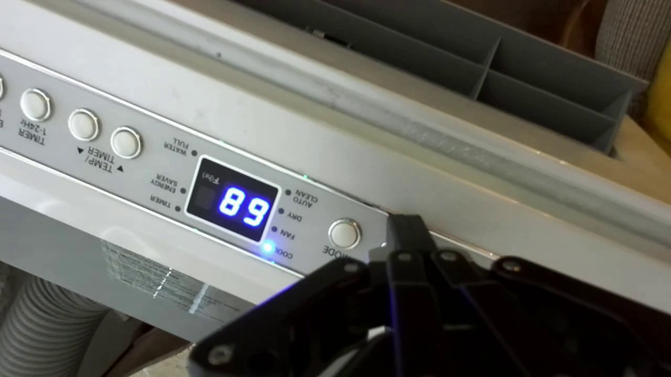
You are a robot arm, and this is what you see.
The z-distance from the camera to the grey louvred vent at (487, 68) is 21.8 centimeters.
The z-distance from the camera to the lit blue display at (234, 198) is 18.7 centimeters.
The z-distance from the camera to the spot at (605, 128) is 22.2 centimeters.
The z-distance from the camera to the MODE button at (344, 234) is 18.4 centimeters.
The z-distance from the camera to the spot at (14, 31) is 18.2 centimeters.
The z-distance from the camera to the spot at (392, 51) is 22.8 centimeters.
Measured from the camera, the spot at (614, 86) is 22.0 centimeters away.
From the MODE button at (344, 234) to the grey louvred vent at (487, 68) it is 12.7 centimeters.
